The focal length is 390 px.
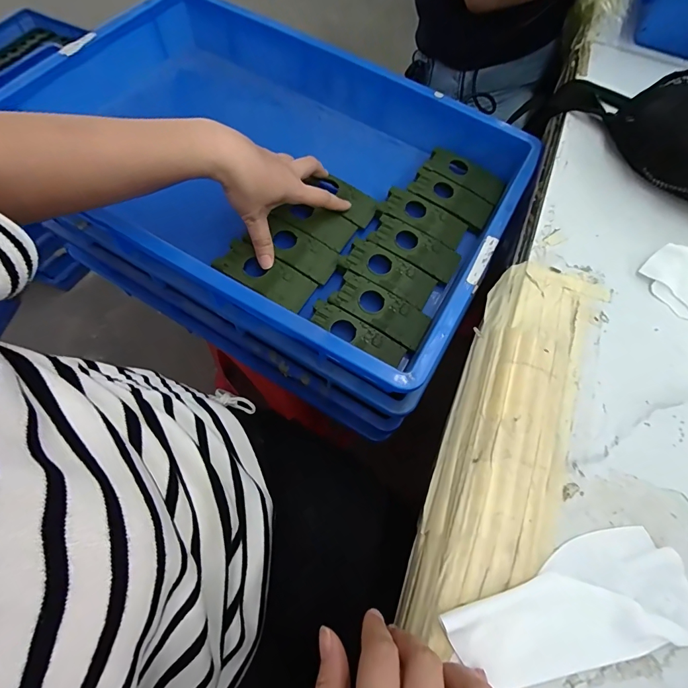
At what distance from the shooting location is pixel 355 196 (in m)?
0.469

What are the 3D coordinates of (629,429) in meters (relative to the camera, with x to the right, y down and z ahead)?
(0.211, 0.063, 0.287)

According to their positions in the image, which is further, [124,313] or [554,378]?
[124,313]

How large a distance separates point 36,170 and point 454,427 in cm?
35.3

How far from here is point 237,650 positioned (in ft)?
1.001

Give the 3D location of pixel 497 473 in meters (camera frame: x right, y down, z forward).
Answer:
(0.103, 0.087, 0.261)

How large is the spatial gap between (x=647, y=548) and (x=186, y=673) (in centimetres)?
30.4

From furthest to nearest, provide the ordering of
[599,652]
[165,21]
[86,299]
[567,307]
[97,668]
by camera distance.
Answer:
[86,299], [165,21], [567,307], [599,652], [97,668]

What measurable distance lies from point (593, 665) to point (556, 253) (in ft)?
0.990

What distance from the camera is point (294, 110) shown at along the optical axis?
1.815 ft

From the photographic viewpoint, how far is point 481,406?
0.288 metres

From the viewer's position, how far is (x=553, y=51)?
63.6 cm

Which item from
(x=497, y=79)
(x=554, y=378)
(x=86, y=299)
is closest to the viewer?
(x=554, y=378)

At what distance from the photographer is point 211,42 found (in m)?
0.559

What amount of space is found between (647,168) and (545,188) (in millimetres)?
97

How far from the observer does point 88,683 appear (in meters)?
0.163

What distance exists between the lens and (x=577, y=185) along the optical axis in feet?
1.298

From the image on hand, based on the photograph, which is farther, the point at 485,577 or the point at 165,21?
the point at 165,21

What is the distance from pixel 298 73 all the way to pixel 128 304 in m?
0.933

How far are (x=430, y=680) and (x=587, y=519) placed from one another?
148 millimetres

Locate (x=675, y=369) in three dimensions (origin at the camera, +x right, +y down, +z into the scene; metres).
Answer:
(0.265, 0.020, 0.311)

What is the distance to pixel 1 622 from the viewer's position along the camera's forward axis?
0.436 ft

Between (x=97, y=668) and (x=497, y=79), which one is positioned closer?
(x=97, y=668)
